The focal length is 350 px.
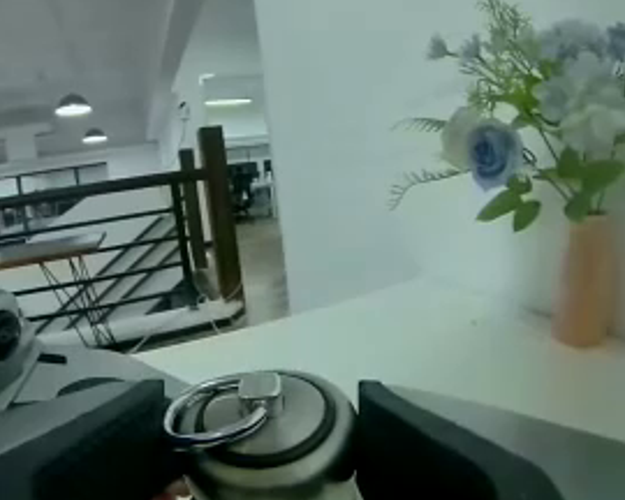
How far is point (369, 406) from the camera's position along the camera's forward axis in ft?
0.280

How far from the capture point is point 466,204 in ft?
1.511

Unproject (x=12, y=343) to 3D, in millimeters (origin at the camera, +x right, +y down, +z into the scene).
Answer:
(-99, 34, 91)

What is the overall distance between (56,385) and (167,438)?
2.46 inches

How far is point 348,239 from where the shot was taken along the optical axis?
2.448ft

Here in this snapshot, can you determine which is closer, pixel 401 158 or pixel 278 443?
pixel 278 443

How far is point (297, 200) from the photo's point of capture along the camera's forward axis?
3.087 ft

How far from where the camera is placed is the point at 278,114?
0.934 metres

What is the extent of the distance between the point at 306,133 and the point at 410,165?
35.8 cm

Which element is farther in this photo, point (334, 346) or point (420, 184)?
point (420, 184)

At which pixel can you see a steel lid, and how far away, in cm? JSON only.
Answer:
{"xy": [267, 461], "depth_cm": 7.9}

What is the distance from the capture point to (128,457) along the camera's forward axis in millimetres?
69

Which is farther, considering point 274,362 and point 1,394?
point 274,362

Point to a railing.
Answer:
(96, 228)

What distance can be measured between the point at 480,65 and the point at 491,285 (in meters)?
0.285

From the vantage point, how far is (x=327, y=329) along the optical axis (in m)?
0.426

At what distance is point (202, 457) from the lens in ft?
0.265

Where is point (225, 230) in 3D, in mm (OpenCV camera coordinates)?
(-554, -122, 2182)

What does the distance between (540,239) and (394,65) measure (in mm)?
336
